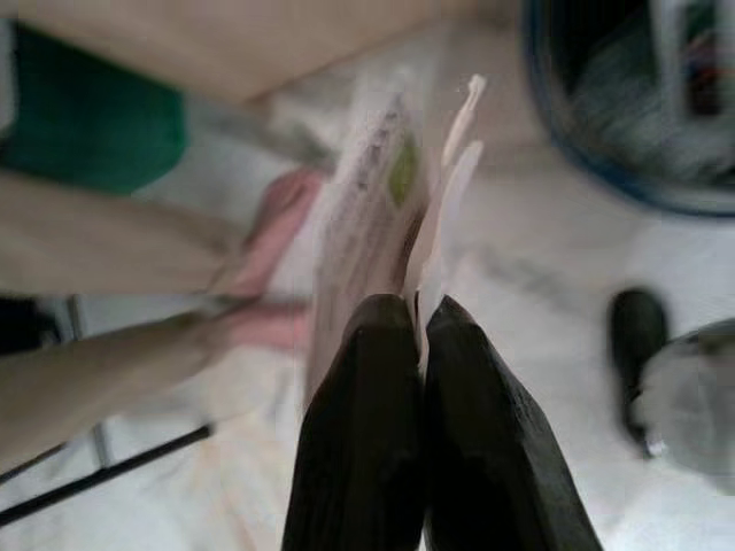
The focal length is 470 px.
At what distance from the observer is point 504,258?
24.96 inches

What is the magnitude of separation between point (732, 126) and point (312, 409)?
552 millimetres

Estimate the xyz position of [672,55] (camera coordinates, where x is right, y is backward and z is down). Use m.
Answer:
(0.279, -0.419, -0.203)

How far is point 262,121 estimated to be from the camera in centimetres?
80.0

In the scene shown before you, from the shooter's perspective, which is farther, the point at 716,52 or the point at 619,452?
the point at 619,452

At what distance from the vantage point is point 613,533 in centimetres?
59.7

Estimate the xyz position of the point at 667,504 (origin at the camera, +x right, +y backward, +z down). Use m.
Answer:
(0.373, -0.571, 0.289)

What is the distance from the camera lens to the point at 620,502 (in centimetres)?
59.1

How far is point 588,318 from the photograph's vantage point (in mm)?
596

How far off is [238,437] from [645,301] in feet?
2.30

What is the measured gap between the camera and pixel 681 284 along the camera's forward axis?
1.805 feet

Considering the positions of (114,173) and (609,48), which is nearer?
(609,48)

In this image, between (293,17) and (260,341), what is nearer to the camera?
(293,17)

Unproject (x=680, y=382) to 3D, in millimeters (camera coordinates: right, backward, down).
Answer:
(193, -283, 67)

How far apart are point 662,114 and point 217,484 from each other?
0.91m

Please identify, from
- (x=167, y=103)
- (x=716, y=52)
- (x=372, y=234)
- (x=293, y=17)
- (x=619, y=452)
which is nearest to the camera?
(x=372, y=234)

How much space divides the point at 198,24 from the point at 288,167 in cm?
33.7

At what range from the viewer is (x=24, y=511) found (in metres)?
0.62

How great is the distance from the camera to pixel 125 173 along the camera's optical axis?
0.84 meters

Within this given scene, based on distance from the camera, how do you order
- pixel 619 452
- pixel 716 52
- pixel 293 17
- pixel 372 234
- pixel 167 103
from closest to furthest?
1. pixel 372 234
2. pixel 716 52
3. pixel 293 17
4. pixel 619 452
5. pixel 167 103

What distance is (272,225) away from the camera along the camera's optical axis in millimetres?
745

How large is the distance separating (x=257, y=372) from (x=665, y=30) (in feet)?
2.41

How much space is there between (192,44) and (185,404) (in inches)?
25.79
